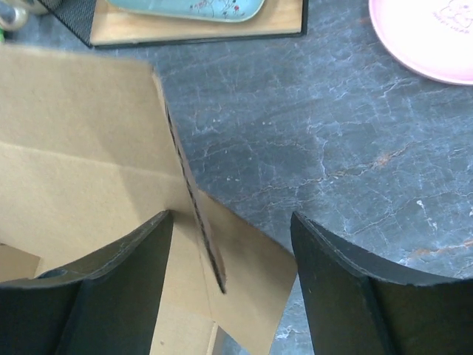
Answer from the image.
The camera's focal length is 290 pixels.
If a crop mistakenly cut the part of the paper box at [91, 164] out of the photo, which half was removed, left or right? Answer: Left.
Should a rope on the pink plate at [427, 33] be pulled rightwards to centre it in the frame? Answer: No.
